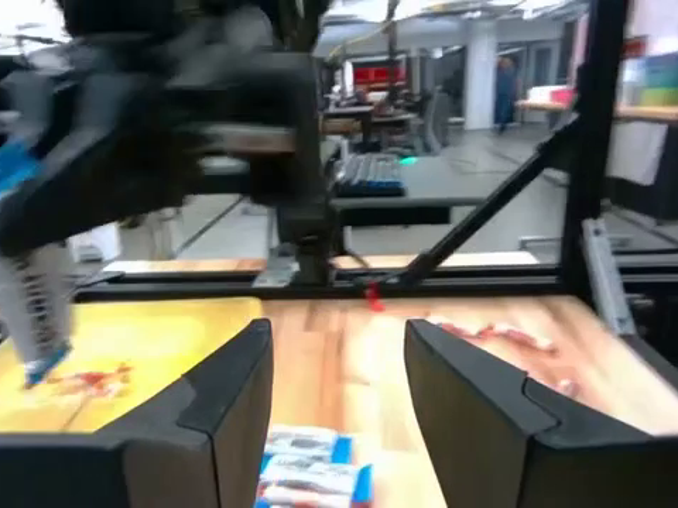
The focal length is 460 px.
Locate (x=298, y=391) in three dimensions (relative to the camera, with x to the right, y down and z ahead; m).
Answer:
(-0.041, 0.138, 0.456)

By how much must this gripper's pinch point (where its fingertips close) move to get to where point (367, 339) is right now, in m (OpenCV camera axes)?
(0.033, 0.082, 0.440)

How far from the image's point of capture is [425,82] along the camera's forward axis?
13.279 feet

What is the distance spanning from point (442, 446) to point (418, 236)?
2.994 ft

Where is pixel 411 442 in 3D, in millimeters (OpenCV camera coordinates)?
(60, 158, 387)

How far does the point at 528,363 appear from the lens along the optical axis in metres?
0.494

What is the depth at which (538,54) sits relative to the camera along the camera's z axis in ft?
13.349

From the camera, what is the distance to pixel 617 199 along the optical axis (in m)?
3.909

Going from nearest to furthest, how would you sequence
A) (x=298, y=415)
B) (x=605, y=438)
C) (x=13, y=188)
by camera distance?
1. (x=605, y=438)
2. (x=13, y=188)
3. (x=298, y=415)

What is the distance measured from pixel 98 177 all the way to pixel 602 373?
1.618ft

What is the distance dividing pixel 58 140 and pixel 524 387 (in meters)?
0.180

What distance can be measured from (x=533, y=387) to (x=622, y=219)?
4.316 metres

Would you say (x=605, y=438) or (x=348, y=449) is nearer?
(x=605, y=438)

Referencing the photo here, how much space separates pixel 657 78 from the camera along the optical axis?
2.047 m

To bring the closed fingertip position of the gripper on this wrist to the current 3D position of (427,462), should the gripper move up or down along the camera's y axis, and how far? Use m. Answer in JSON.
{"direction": "down", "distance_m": 0.144}

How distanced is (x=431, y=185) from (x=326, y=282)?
49.6 centimetres

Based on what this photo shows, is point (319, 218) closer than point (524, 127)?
Yes

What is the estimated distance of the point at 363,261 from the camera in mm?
720

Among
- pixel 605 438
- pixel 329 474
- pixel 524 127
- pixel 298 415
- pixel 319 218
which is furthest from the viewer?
pixel 524 127

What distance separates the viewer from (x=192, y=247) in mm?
3417

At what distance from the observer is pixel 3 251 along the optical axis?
14.1 centimetres

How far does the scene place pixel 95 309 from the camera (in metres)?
0.523

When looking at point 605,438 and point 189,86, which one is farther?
point 189,86

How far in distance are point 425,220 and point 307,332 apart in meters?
0.485

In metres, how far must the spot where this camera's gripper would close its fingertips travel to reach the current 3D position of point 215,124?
0.114

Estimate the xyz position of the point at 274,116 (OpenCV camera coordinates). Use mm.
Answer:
(-26, -55, 182)

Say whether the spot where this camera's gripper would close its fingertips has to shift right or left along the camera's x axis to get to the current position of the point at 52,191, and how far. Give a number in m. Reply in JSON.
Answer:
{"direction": "left", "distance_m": 0.098}
